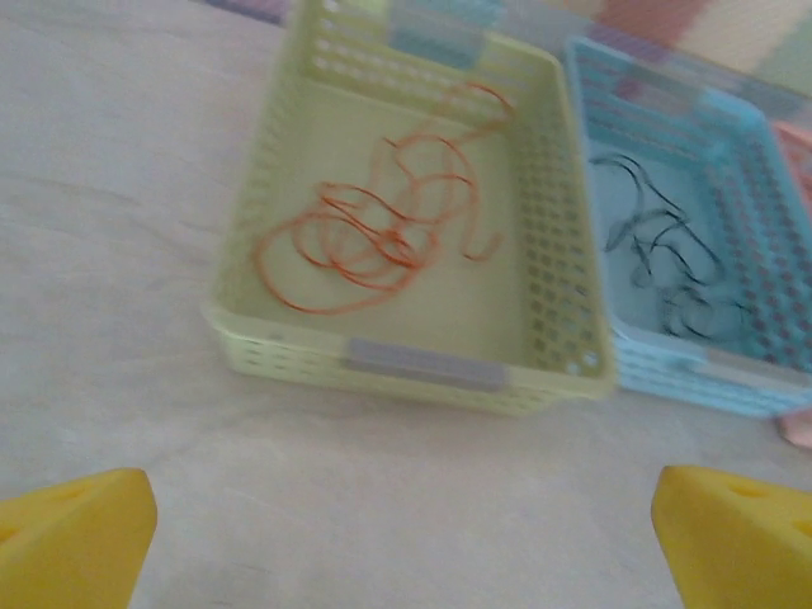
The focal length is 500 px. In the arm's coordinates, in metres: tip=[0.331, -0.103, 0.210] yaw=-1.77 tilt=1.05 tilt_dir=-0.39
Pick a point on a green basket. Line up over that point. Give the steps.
Green basket: pixel (503, 335)
Spot straight below the gripper: (282, 573)
Offset right in the image ~ 0.134 m
Offset up in the image ~ 0.149 m
Image right, in the arm's axes = (cos(yaw), sin(yaw)) = (cos(-1.77), sin(-1.77)) = (-0.198, -0.980)
Image up, in the arm's axes = (-sin(yaw), cos(yaw)) = (0.980, -0.198)
Move = offset right * image right + offset up * image up = 0.134 * (-0.198, -0.980) + 0.149 * (0.980, -0.198) = (0.119, -0.161) m
New position = tip + move = (0.331, -0.103) + (0.119, -0.161) = (0.450, -0.264) m
Distance to move = sqrt(0.119**2 + (-0.161)**2) = 0.200 m
Lined up before moving (within 0.02 m)? 0.200 >= 0.02, so no
